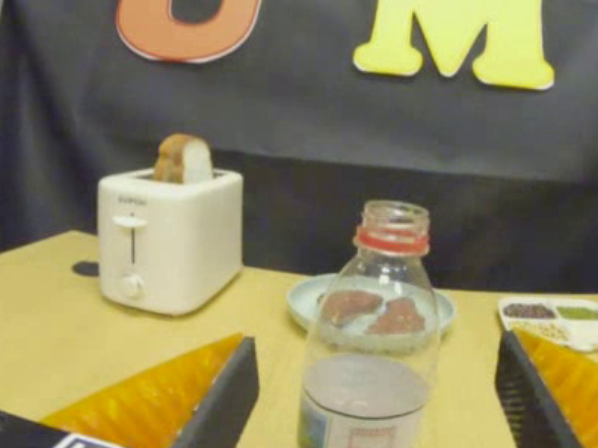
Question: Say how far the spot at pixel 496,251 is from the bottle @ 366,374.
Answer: 649 millimeters

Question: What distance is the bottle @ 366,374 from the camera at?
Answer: 192 millimeters

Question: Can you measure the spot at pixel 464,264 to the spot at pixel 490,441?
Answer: 484 millimeters

